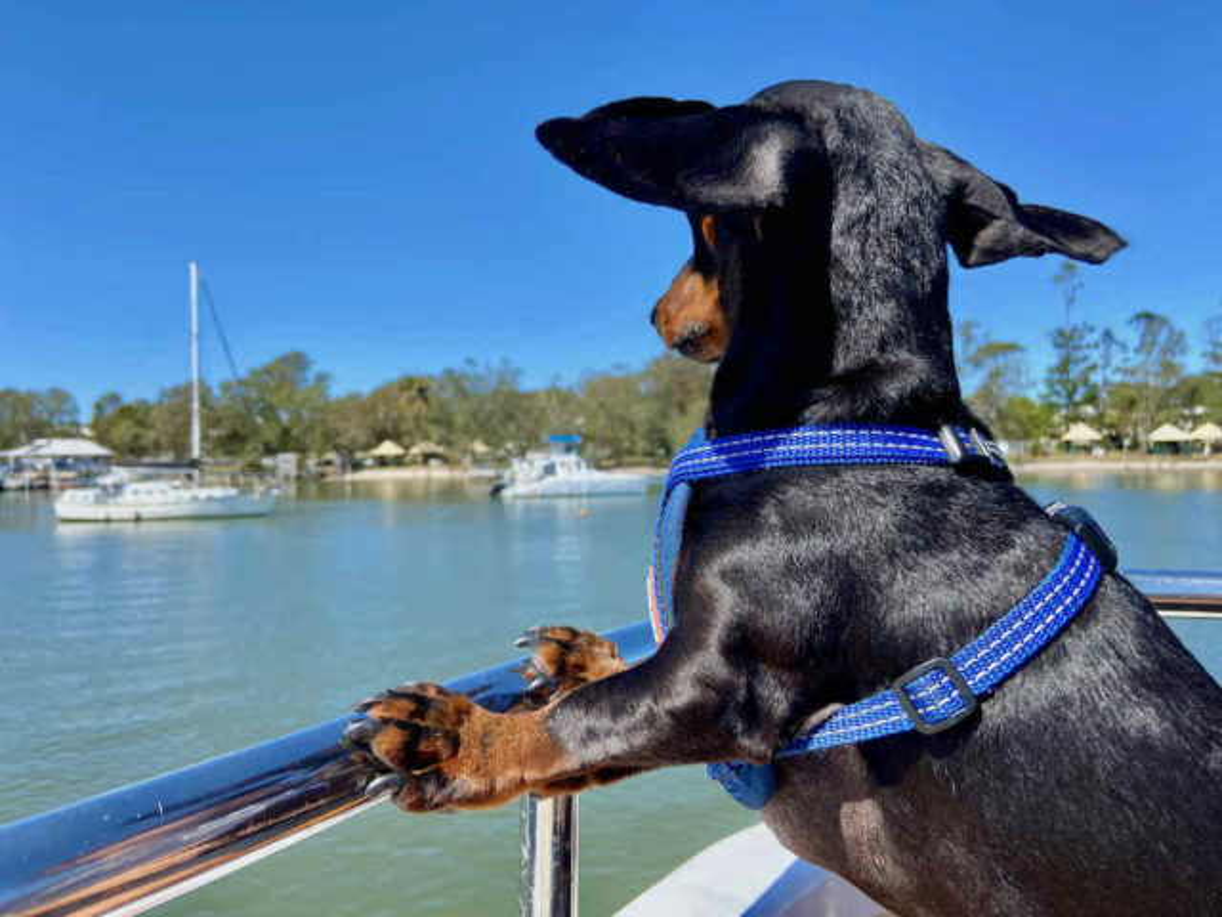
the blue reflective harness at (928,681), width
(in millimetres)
173 mm.

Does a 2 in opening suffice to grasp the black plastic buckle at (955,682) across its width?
Yes.

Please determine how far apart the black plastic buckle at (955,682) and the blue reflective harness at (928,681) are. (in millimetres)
10 mm.

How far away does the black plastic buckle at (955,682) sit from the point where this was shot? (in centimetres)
48.7 cm.

